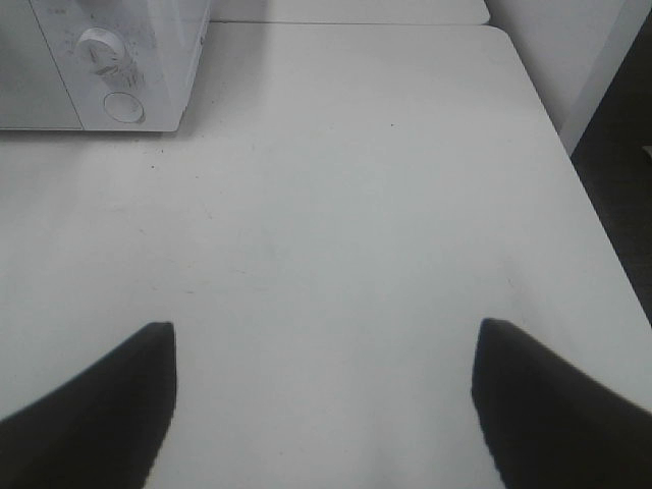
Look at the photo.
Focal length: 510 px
So how far away from us is the spot at (82, 233) in this picture? (in cm) 44.8cm
So how far away from us is the spot at (440, 245) in this picture? (in cm) 44.9cm
So how far away from us is the spot at (442, 114) in this picture? (in cm) 57.1cm
So how far away from us is the spot at (222, 192) in this picture? (in cm) 48.4cm
So how far away from us is the spot at (492, 154) in this picture? (in cm) 52.9cm
So how far away from us is the spot at (518, 179) in this picture? (in cm) 50.6cm
